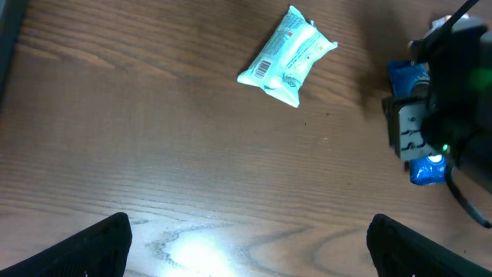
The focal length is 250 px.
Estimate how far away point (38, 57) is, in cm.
28.6
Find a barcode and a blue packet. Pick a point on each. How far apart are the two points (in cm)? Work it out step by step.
Barcode: at (265, 64), depth ≈ 31.1 cm
Blue packet: at (409, 75), depth ≈ 36.0 cm
Difference across the image ≈ 21.3 cm
Depth difference = 36.0 − 31.1 = 4.9 cm
Total distance = √(difference across the image² + depth difference²) = √(21.3² + 4.9²) = 21.9 cm
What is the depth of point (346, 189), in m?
0.367
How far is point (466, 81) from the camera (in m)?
0.219
